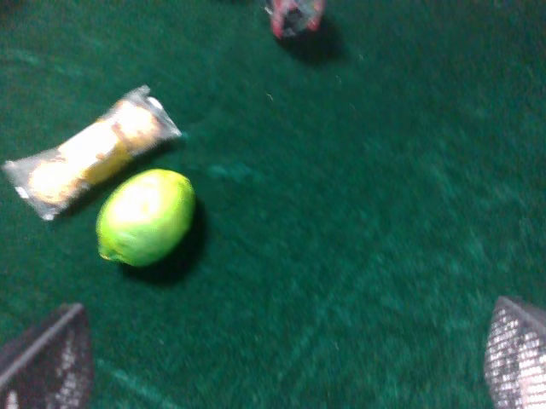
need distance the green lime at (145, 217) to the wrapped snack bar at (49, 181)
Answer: 3.9 inches
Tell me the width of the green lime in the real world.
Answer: 2.7 inches
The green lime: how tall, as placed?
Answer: 2.4 inches
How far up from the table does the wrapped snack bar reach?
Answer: 1.5 inches
